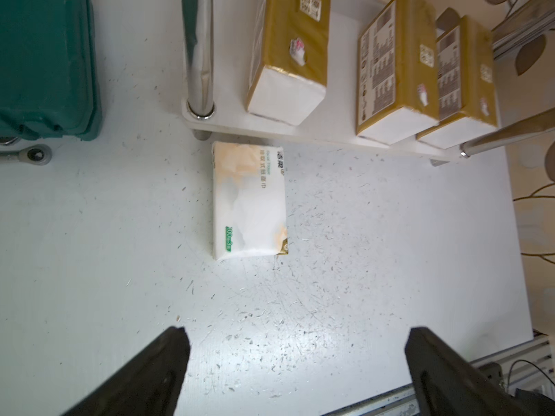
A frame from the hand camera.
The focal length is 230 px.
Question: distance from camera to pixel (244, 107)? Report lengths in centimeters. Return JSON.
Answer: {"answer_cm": 28.7}

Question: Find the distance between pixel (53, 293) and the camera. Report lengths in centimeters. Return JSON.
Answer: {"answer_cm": 26.9}

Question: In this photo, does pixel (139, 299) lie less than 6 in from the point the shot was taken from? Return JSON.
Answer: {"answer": false}

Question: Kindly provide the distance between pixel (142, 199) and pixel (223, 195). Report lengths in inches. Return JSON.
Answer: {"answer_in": 4.2}

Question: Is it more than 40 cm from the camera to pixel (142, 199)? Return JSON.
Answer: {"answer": false}

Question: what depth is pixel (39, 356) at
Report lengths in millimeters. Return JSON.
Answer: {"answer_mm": 260}

